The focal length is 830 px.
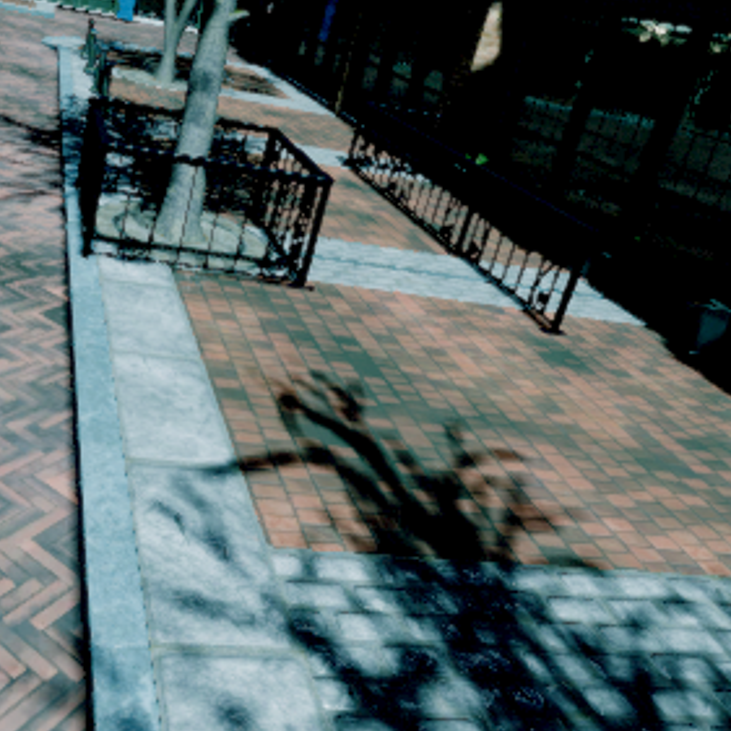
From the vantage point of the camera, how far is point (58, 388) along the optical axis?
511 centimetres

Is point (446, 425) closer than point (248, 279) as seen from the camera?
Yes

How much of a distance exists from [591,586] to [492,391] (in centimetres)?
216

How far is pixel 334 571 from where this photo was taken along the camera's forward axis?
4247mm

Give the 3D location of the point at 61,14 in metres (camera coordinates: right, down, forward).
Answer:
(-10.13, -11.75, 25.19)

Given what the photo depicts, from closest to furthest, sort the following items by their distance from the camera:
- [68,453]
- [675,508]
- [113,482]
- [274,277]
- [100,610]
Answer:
[100,610] < [113,482] < [68,453] < [675,508] < [274,277]

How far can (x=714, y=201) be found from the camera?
979 centimetres

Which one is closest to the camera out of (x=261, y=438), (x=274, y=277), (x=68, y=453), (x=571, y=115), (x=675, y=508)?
(x=68, y=453)

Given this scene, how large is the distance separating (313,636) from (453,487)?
5.73 ft

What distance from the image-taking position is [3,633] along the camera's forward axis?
3.39 meters

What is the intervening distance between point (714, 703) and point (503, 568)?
38.8 inches

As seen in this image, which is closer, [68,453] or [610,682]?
[610,682]

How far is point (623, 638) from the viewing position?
4554 millimetres

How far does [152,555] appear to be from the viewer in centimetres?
389

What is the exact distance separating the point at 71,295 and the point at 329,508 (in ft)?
8.83

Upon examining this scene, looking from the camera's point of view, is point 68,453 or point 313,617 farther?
point 68,453

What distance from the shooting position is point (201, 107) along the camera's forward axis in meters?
7.31

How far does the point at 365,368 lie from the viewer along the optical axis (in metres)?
6.49

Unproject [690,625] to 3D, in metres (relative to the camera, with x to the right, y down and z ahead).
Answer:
(1.52, 1.23, 4.84)

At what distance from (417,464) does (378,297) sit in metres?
2.82

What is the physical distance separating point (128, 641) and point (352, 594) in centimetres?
114

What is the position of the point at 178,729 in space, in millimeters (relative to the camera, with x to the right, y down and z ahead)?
(-706, 1292, 3163)

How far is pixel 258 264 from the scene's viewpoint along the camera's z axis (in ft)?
25.6
